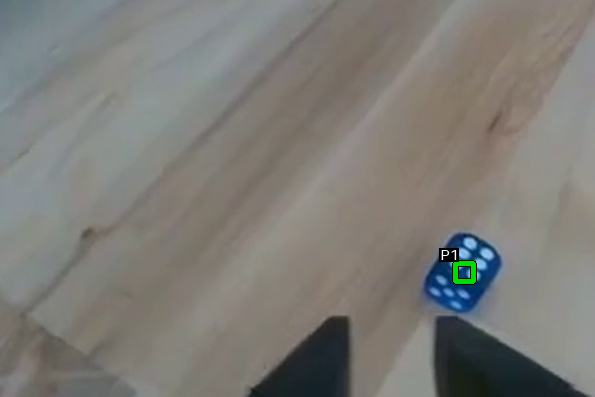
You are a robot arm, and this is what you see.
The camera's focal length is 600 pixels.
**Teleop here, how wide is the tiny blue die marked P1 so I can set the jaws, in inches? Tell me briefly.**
The tiny blue die marked P1 measures 0.5 in across.

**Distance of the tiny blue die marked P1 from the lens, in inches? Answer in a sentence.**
Relative to the camera, the tiny blue die marked P1 sits at a depth of 5.5 in.

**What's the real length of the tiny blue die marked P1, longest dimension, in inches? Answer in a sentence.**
Measured along its longest side, the tiny blue die marked P1 is about 0.8 in.

